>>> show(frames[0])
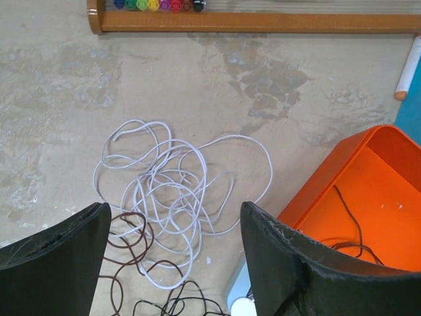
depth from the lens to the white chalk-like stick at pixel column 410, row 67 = 369 mm
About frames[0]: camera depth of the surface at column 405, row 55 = 382 mm
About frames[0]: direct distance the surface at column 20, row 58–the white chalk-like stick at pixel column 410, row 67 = 472 mm
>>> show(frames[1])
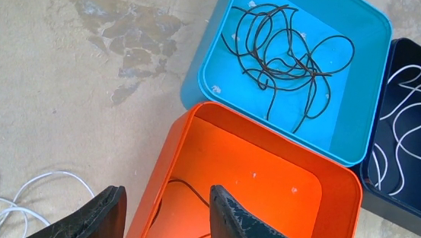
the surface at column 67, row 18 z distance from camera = 306 mm
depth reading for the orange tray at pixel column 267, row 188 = 343 mm
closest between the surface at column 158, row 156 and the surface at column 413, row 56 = the surface at column 158, row 156
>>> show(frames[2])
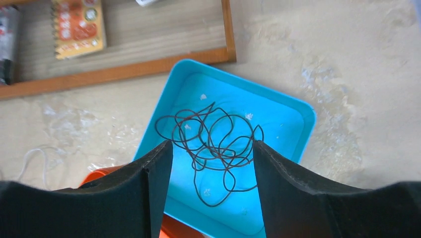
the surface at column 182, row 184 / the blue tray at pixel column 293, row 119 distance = 181 mm
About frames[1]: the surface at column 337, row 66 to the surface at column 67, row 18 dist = 311 mm
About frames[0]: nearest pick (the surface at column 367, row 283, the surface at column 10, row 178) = the surface at column 367, row 283
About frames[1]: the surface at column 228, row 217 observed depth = 101 mm
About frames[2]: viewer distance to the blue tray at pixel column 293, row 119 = 296 mm
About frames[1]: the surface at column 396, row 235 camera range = 398 mm
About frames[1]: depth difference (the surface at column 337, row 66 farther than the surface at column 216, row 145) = 84 mm
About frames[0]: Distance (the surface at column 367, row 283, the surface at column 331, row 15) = 377 mm
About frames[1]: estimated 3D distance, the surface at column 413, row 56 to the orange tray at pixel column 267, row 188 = 237 mm
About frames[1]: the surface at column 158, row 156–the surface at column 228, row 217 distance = 216 mm
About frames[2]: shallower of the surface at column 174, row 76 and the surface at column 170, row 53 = the surface at column 174, row 76
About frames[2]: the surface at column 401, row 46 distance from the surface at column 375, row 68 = 45 mm
